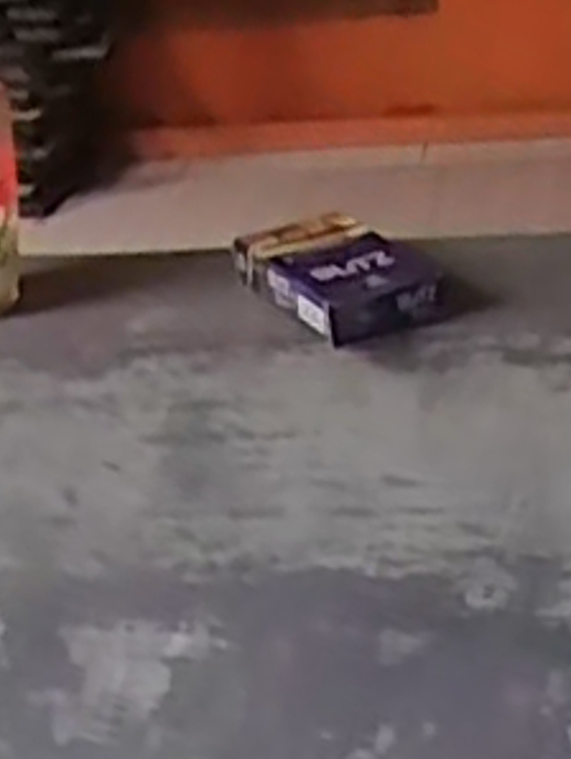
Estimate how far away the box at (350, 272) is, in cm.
58.9
